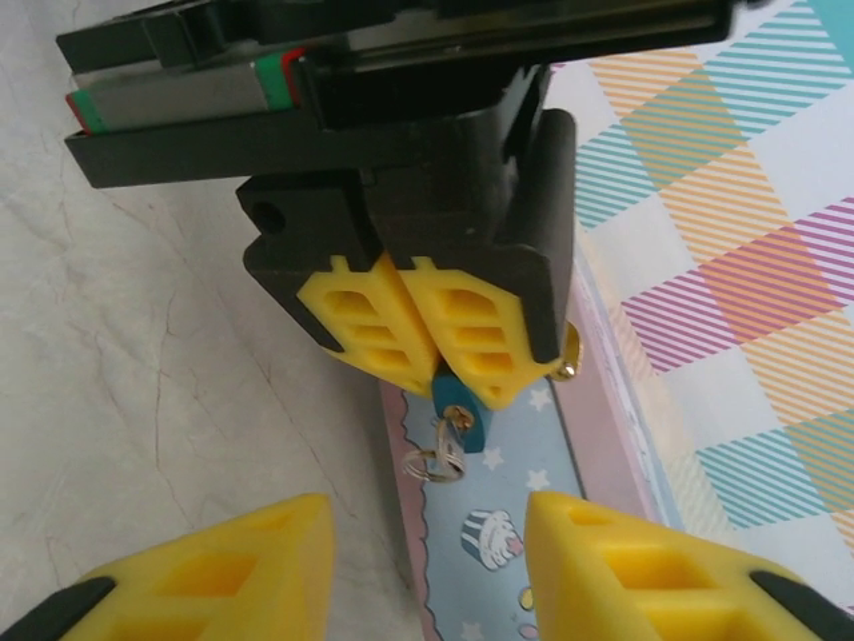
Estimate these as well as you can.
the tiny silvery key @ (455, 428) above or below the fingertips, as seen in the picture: above
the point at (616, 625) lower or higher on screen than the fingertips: lower
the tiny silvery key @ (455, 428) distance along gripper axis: 4.0cm
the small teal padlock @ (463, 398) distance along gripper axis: 3.8cm
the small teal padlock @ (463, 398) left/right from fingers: 0.9cm to the right
